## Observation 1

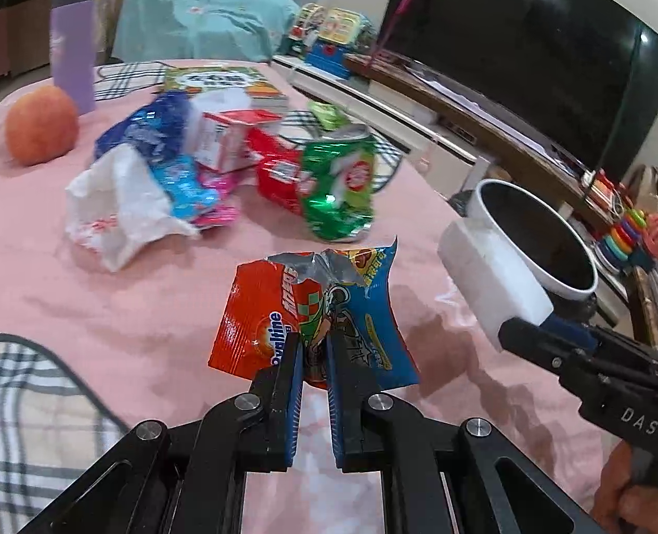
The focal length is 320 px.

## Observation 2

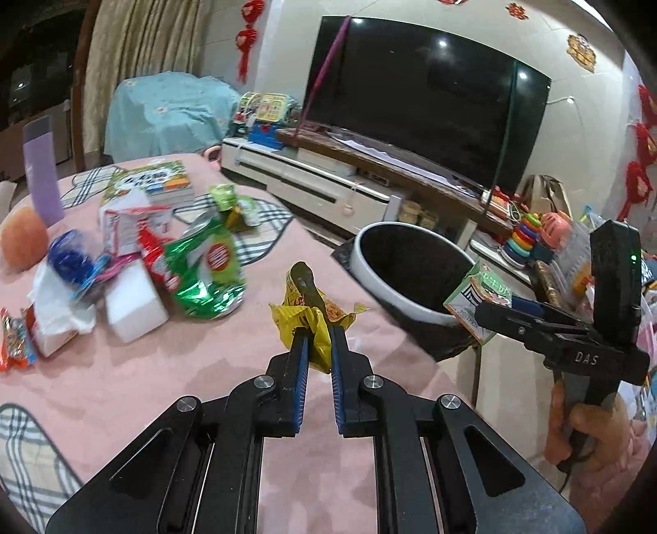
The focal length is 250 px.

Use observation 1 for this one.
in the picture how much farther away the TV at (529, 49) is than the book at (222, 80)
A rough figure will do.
44 centimetres
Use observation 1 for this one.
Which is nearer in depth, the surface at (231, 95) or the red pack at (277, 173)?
the red pack at (277, 173)
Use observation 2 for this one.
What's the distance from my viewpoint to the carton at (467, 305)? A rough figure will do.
16 centimetres
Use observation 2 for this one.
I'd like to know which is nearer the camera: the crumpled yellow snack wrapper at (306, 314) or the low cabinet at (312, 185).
the crumpled yellow snack wrapper
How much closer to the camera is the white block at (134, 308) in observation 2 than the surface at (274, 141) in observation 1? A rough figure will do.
8 centimetres
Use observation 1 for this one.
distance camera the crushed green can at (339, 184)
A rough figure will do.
24 centimetres
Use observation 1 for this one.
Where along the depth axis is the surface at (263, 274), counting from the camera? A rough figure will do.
12 centimetres
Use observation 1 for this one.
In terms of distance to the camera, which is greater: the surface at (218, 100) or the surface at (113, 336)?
the surface at (218, 100)
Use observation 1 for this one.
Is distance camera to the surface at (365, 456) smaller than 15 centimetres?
yes
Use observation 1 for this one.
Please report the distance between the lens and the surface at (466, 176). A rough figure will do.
108 centimetres
